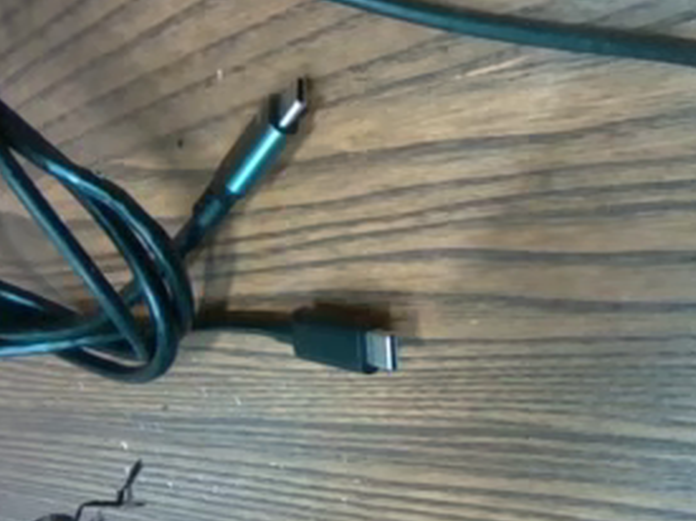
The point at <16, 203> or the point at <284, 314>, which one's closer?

The point at <284, 314>.

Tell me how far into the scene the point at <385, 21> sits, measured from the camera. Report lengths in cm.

About 15.2 cm.

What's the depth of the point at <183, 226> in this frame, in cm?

About 20.7 cm.

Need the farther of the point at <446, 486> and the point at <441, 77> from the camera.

The point at <446, 486>.

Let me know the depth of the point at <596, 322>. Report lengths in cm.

About 14.7 cm.

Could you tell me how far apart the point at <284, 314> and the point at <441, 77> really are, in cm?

About 7.7 cm.

